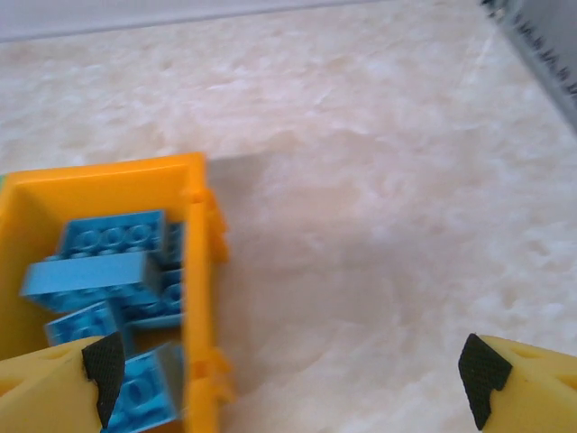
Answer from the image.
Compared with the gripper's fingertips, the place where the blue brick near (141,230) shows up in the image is higher.
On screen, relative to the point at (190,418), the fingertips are higher.
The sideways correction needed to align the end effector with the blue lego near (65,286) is 12.0 cm to the left.
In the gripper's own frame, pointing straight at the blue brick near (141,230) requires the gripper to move down.
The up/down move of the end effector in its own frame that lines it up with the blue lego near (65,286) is 4.2 cm down.
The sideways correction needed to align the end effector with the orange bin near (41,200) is 15.1 cm to the left.
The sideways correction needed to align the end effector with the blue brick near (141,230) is 9.4 cm to the left.
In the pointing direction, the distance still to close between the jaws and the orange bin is 12.9 cm.
